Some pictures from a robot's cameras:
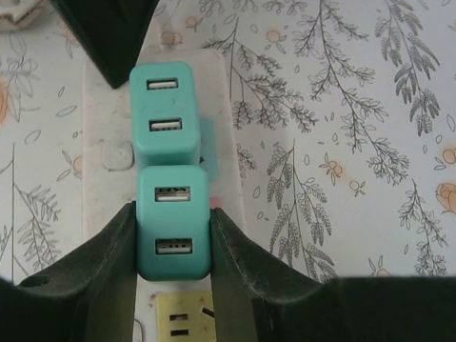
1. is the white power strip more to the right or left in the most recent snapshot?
left
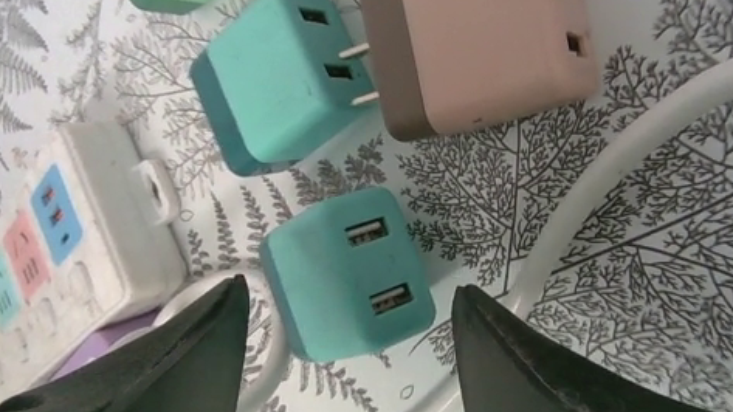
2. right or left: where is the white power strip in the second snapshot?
left
